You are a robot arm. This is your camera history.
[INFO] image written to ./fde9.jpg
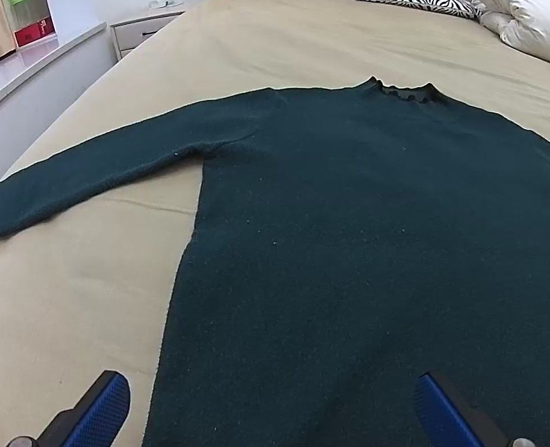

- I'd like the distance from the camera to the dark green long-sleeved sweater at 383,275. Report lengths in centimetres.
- Depth: 22.2 cm.
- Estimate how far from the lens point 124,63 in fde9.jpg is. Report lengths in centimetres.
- Depth: 59.5 cm.
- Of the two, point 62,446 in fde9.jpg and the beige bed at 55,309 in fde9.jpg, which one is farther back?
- I think the beige bed at 55,309 in fde9.jpg.
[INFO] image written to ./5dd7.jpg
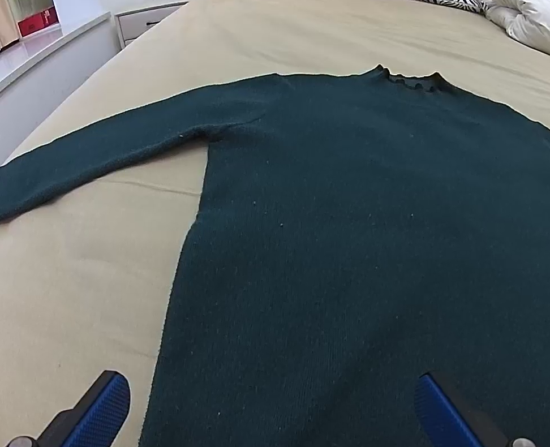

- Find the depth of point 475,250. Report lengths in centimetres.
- Its depth is about 21.9 cm.
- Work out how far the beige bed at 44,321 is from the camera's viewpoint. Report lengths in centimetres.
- The depth is 19.2 cm.
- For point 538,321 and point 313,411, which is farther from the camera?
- Point 538,321 is the farther one.
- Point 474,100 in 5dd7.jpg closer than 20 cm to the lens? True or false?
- false
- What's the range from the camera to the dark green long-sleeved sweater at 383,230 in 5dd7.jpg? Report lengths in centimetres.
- Estimated at 23.3 cm.
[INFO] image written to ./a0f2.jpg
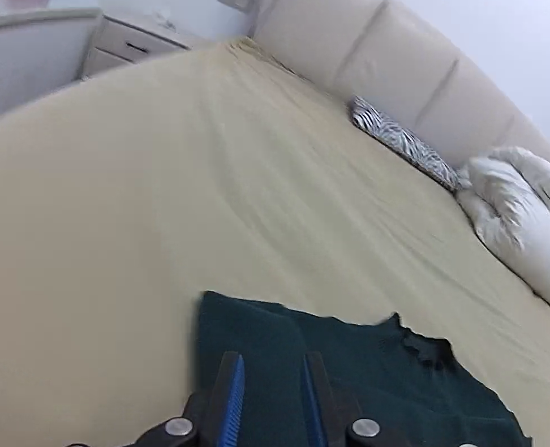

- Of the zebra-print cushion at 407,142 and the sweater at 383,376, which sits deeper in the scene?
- The zebra-print cushion lies farther out.
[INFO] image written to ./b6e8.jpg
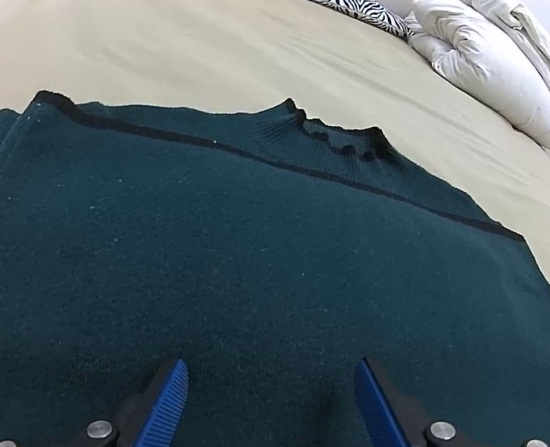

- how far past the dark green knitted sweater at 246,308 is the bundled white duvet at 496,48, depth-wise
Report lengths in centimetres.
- 68.2 cm farther.
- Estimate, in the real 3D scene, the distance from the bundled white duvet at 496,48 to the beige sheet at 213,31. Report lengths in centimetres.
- Somewhere around 92.2 cm.
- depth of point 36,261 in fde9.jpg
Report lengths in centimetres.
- Depth: 24.5 cm.
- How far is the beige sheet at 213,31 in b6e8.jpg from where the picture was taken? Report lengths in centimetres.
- Around 42.9 cm.
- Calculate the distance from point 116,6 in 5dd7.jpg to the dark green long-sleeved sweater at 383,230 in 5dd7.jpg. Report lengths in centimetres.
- Close to 208.9 cm.
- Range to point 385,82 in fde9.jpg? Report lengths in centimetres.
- That's 48.9 cm.
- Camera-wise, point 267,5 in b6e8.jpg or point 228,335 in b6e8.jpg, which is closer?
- I'd say point 228,335 in b6e8.jpg.
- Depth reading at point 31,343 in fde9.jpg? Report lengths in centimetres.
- About 19.2 cm.
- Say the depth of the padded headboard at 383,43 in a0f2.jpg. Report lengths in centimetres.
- Roughly 148.7 cm from the viewpoint.
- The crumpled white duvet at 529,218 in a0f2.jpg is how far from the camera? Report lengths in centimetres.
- Approximately 96.3 cm.
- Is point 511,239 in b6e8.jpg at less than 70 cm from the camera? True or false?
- true
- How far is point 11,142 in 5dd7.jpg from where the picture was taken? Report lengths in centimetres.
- The depth is 101.0 cm.
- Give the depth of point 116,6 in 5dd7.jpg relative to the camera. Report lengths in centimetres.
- That's 155.9 cm.
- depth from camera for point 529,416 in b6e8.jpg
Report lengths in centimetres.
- Looks like 15.7 cm.
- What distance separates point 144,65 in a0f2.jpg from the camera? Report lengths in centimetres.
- It's about 61.0 cm away.
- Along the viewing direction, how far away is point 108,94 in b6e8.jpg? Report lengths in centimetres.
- Somewhere near 23.9 cm.
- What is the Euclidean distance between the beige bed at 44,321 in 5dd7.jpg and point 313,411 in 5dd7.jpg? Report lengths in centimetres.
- Best guess: 18.5 cm.
